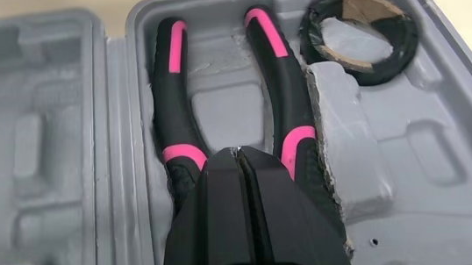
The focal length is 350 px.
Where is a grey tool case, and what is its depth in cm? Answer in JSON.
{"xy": [46, 204], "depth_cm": 11.5}
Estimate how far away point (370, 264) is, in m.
0.106
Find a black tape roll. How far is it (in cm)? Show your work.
Position in the image: (374, 11)
Opposite edges: (305, 14), (412, 58)
Size in pixels = sqrt((412 - 305)^2 + (58 - 14)^2) = 116 px
True size ≈ 4.5 cm
Distance = focal length * true size / size in pixels = 350 * 4.5 / 116 = 13.6 cm
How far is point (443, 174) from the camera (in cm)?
12.0
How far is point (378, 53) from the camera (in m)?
0.144
